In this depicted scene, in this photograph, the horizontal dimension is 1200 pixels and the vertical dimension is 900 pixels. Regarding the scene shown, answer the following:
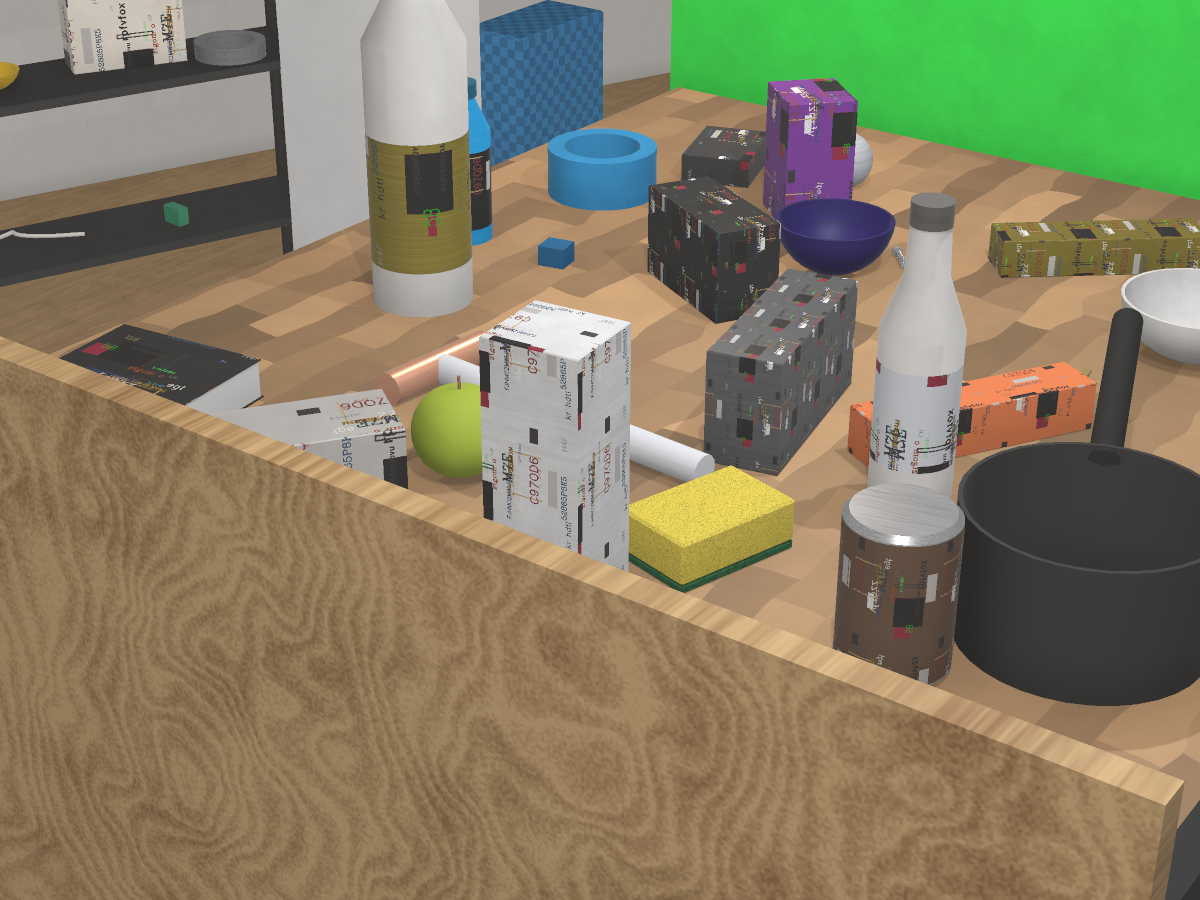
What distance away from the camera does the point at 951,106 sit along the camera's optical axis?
2140 millimetres

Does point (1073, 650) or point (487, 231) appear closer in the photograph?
point (1073, 650)

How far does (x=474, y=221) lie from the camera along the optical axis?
1887mm

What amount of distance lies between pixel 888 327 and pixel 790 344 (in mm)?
116

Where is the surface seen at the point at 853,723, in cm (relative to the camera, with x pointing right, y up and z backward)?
(11.1, -12.0, -88.4)

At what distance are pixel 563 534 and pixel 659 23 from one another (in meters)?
4.382

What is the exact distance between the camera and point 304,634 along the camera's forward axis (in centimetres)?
109.8

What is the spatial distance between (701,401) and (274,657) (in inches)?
22.30

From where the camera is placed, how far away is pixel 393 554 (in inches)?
40.49

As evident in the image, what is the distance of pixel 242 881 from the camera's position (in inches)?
48.37

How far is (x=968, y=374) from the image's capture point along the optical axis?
164.8cm

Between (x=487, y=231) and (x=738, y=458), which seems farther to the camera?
(x=487, y=231)

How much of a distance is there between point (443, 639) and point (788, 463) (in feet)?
1.750

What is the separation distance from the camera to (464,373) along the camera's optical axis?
1.594 meters

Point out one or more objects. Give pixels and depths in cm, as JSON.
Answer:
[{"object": "bottle", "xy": [920, 359], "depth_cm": 136.8}]

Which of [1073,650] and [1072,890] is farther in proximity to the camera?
[1073,650]

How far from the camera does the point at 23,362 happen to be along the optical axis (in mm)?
1169

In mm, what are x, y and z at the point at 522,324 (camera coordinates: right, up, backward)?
(-47, 75, -1212)
